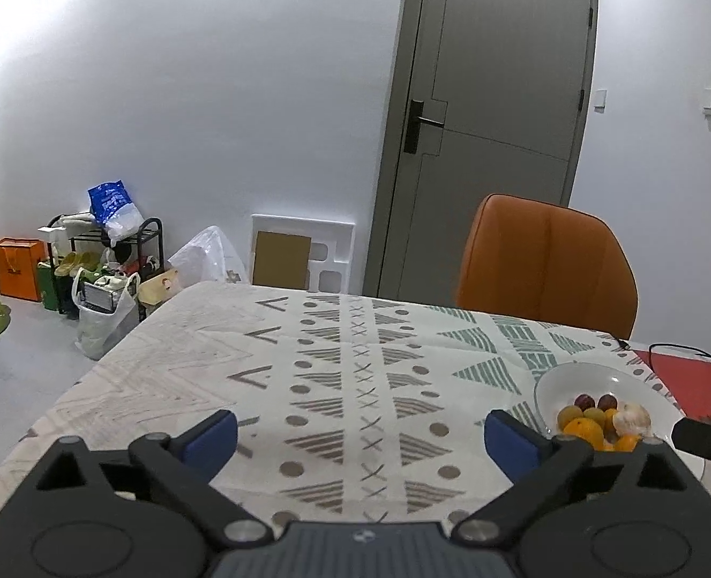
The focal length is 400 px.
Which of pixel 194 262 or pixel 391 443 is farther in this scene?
pixel 194 262

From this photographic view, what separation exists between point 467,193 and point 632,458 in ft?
5.667

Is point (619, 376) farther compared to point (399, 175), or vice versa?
point (399, 175)

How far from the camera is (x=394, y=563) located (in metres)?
0.049

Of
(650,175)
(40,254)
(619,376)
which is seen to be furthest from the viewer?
(40,254)

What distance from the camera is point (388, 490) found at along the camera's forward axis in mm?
270

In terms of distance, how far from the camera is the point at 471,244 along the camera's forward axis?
75.1cm

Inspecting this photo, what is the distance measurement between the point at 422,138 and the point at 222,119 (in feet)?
2.889

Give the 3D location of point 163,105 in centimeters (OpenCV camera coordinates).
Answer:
(-89.4, -86.9, 156.7)

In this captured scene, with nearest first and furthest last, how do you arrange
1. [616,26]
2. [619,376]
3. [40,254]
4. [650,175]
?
[619,376]
[650,175]
[616,26]
[40,254]

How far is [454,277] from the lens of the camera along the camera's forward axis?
1.821m

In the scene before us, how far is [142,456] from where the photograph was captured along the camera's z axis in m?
0.078

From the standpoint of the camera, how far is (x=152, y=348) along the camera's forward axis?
0.394 meters

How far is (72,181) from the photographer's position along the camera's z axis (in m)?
1.688

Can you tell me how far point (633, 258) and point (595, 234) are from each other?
54.7cm

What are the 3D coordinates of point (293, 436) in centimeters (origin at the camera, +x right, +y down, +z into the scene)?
(-5.0, 11.7, 30.2)

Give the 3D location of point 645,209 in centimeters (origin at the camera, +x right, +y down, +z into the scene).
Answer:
(100.4, -29.7, 110.0)

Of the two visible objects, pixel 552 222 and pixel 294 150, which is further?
pixel 294 150

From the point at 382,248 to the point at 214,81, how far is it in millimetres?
1093

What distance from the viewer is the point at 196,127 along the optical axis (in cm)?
160.8

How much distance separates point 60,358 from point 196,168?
1.077m

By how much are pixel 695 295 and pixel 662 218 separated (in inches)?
11.88

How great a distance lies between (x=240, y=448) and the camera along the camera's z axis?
0.287 m
